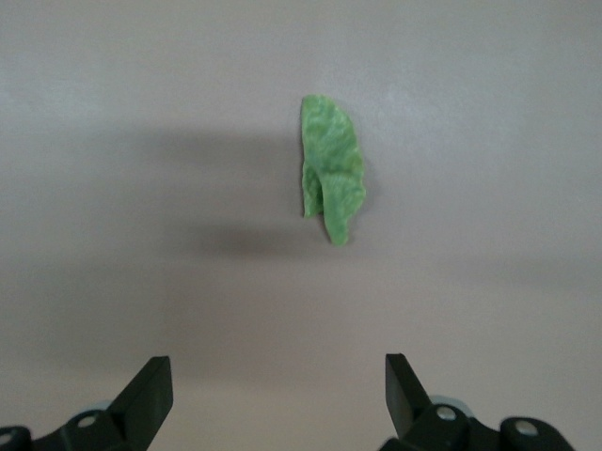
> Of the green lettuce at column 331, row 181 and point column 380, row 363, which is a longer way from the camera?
point column 380, row 363
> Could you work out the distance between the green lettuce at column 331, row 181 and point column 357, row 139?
5.0 cm
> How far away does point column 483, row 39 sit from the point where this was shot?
32.0 cm
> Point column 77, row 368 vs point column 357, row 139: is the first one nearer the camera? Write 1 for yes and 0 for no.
0
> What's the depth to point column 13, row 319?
41.9 cm
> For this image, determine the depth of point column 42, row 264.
39.9 cm
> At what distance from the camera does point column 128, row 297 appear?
40.3 cm
